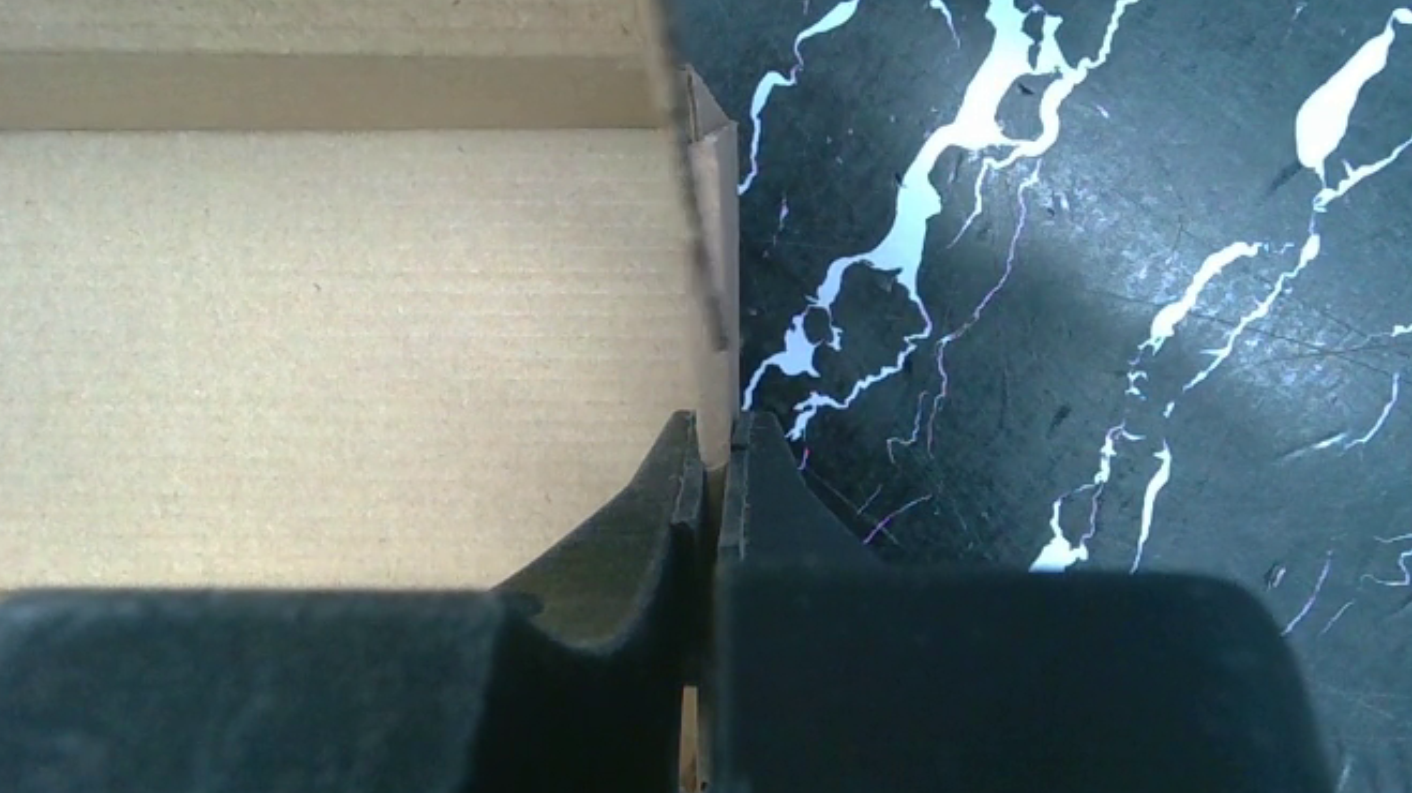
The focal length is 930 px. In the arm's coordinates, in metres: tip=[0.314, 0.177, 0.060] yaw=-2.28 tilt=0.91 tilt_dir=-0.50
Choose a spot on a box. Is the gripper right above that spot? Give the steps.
Box: at (301, 292)
Where the gripper would land: (787, 408)
Offset right in the picture ≈ -0.080 m
Offset up in the picture ≈ 0.024 m
Picture right, in the arm's axes = (cos(yaw), sin(yaw)) = (cos(-2.28), sin(-2.28)) = (-0.651, -0.759)
Picture up, in the arm's axes = (-sin(yaw), cos(yaw)) = (0.759, -0.651)
Move = offset right · picture right + offset up · picture up = -0.080 · (-0.651, -0.759) + 0.024 · (0.759, -0.651) = (0.070, 0.045) m
New position = tip + move = (0.314, 0.177) + (0.070, 0.045) = (0.384, 0.222) m
Length of the move = √(0.070² + 0.045²) = 0.083 m
Lined up (within 0.02 m)? 0.083 ≥ 0.02, so no
